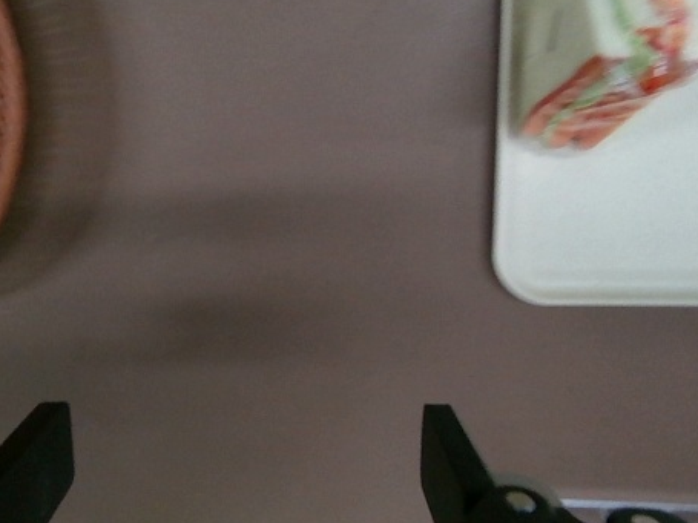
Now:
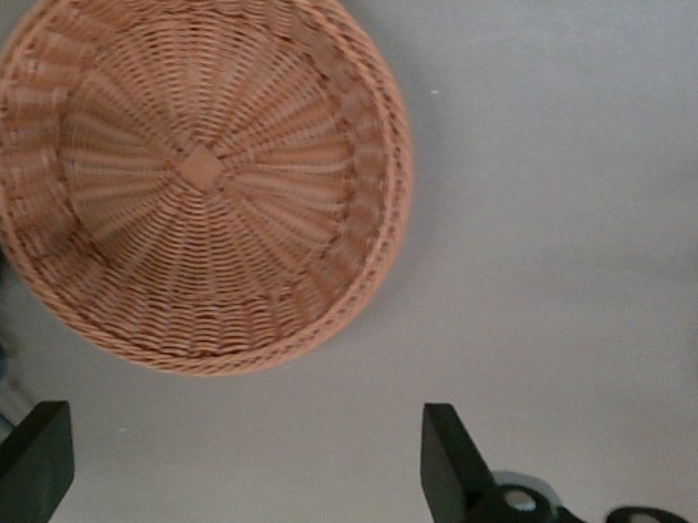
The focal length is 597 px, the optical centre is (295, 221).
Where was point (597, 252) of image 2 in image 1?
[306, 120]
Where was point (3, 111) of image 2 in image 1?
out of view
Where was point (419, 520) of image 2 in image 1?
[189, 487]
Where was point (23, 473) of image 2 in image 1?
on the gripper
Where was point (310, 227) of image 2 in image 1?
out of view
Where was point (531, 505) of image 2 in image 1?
on the gripper
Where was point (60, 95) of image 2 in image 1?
out of view
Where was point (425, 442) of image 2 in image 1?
on the gripper
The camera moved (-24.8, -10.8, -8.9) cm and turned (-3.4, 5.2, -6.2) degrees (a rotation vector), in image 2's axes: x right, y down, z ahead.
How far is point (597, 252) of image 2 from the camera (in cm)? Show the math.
In image 1: (306, 120)
Lens distortion: small
Without the rotation = (306, 120) rotated by (3.4, -5.2, 6.2) degrees = (265, 82)
Parallax in x = 265 − 597 = -332 px
Pixels from centre = 265 − 295 = -30 px
Depth = (focal length × move right − pixels from centre × move ahead) ÷ parallax = (597 × (-24.8) − (-30) × (-8.9)) ÷ (-332) = (-14805.6 − 267) ÷ (-332) = -15072.6 ÷ (-332) = 45.4 cm
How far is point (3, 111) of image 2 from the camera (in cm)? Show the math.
In image 1: out of view, so can't triangulate
Depth ≈ 39.6 cm
